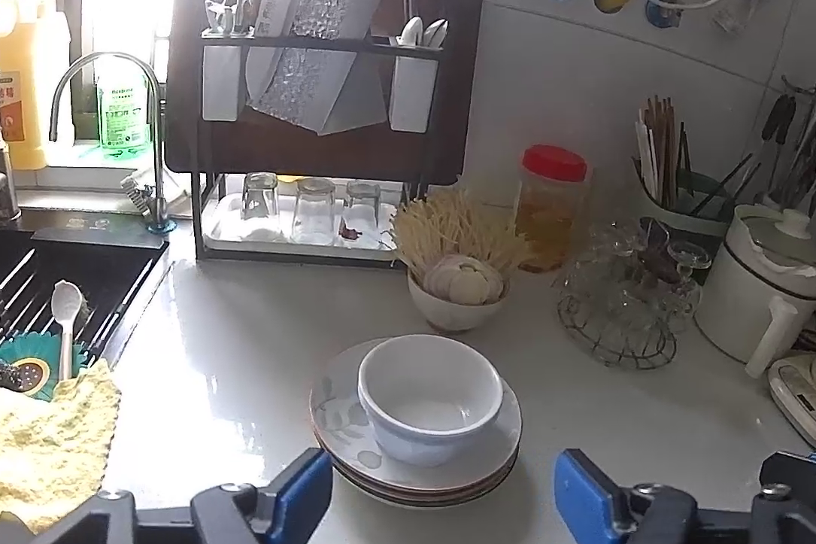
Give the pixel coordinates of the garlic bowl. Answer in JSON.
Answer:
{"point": [458, 298]}
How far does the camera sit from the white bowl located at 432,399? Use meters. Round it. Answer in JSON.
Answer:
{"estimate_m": 0.54}
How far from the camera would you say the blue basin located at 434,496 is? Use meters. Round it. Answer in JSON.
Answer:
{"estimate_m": null}
